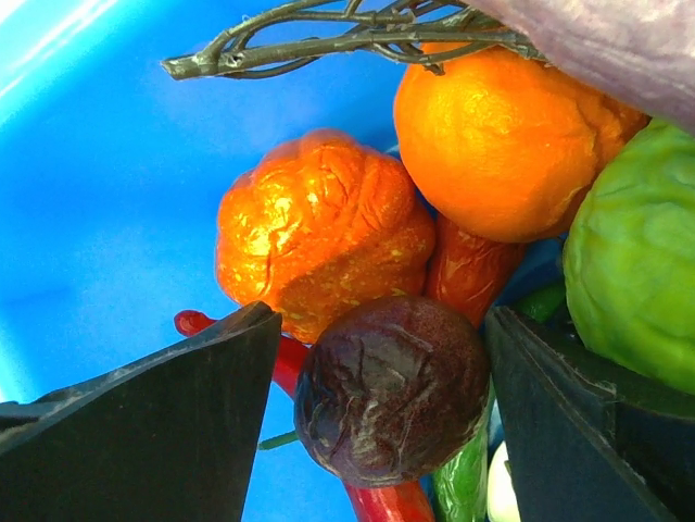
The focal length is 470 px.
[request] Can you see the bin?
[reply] Yep.
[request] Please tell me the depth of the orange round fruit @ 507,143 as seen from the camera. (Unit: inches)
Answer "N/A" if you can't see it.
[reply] 4 inches.
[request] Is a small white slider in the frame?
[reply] Nope.
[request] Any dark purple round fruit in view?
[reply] Yep.
